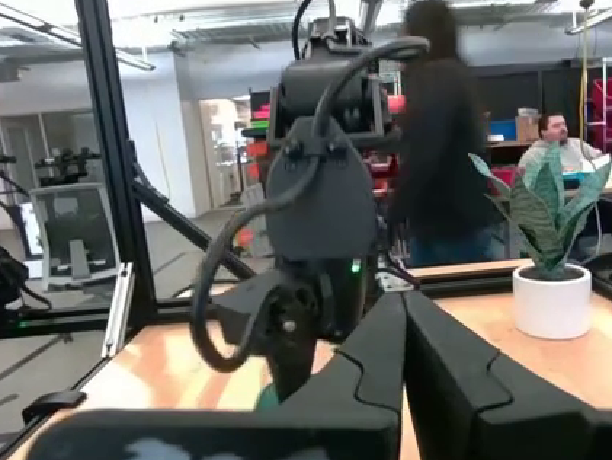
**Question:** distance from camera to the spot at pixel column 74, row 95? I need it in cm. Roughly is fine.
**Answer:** 489 centimetres

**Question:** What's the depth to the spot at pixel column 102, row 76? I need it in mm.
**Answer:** 716 millimetres

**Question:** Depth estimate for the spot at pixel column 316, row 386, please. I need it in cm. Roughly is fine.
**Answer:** 6 centimetres

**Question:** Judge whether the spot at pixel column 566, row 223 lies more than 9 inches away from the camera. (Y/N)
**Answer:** Y

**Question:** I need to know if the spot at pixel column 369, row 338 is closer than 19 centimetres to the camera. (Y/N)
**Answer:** Y

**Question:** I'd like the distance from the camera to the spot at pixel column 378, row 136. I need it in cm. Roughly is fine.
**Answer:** 32 centimetres

